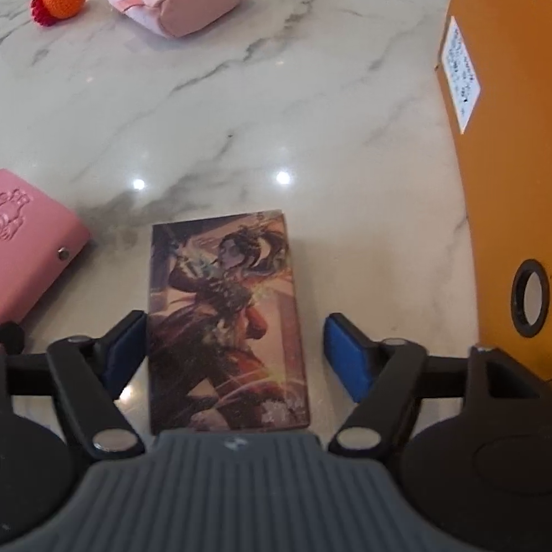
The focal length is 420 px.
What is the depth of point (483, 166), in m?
0.169
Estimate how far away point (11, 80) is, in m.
0.300
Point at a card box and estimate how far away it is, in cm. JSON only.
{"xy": [225, 320], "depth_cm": 12.9}
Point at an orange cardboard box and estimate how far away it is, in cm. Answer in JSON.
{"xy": [538, 158], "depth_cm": 11.6}
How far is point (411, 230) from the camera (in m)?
0.190
